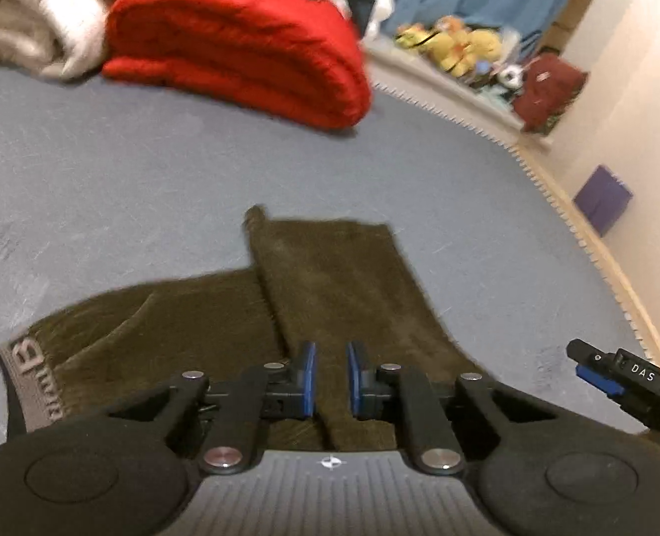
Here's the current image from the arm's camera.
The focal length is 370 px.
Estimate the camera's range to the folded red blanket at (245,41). about 575 mm
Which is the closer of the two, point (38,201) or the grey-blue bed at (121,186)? point (38,201)
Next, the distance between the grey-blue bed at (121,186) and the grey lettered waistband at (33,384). about 302 mm
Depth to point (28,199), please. about 345 mm
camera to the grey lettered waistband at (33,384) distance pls about 207 mm
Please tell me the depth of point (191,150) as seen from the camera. about 543 mm
